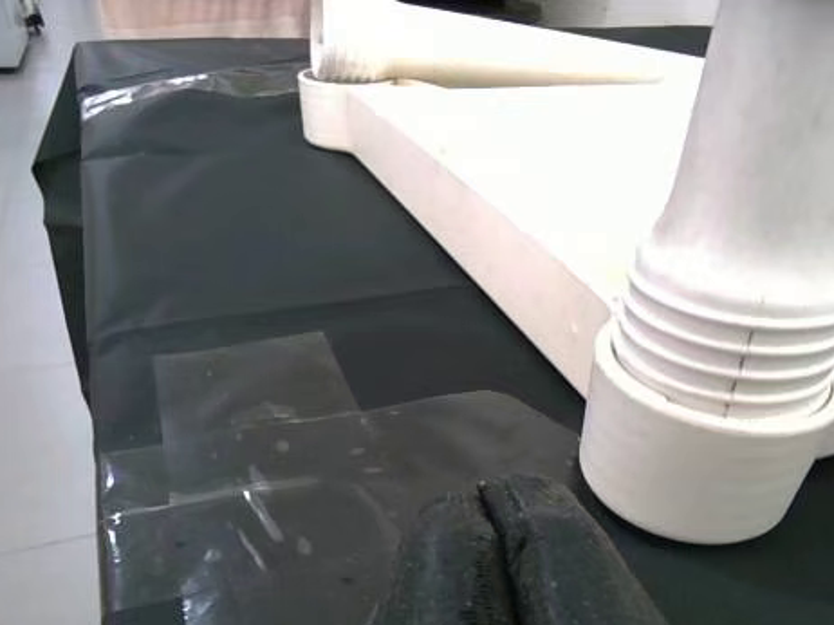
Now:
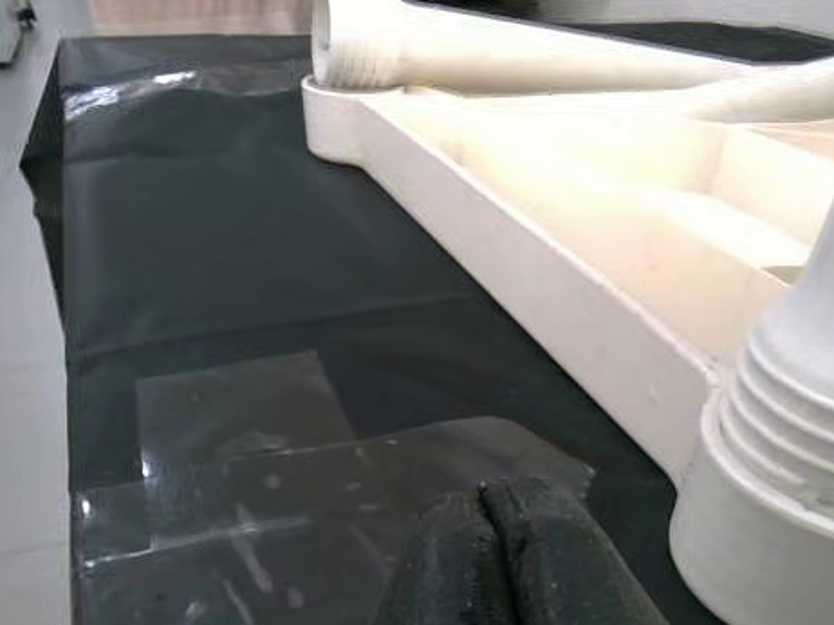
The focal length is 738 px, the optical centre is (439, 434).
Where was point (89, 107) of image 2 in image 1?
[104, 107]
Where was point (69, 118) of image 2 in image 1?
[85, 117]
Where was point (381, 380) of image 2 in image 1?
[384, 357]
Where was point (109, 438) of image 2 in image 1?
[130, 407]
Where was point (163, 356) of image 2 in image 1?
[178, 335]
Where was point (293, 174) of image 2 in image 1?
[295, 167]
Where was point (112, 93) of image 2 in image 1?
[127, 93]
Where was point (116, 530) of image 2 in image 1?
[138, 487]
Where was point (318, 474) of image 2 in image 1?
[325, 440]
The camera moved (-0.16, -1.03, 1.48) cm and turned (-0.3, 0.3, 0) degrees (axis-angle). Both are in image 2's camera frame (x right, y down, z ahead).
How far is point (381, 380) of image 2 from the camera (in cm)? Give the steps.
Match in image 1: (384, 357)
Lens distortion: small
Without the rotation = (384, 357) rotated by (0.3, -0.3, 0) degrees = (380, 353)
Parallax in y = 353 − 380 = -27 px
Pixels from centre = 353 − 434 = -81 px
Depth = (focal length × move down − pixels from centre × move ahead) ÷ parallax = (738 × (-1.03) − (-81) × 1.48) ÷ (-27) = (-760.14 − (-119.88)) ÷ (-27) = -640.26 ÷ (-27) = 23.7 cm
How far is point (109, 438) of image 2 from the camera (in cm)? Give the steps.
Match in image 1: (130, 407)
Lens distortion: small
Without the rotation = (130, 407) rotated by (0.3, -0.3, 0) degrees = (125, 403)
Parallax in y = 403 − 438 = -35 px
Pixels from centre = 403 − 434 = -31 px
Depth = (focal length × move down − pixels from centre × move ahead) ÷ parallax = (738 × (-1.03) − (-31) × 1.48) ÷ (-35) = (-760.14 − (-45.88)) ÷ (-35) = -714.26 ÷ (-35) = 20.4 cm
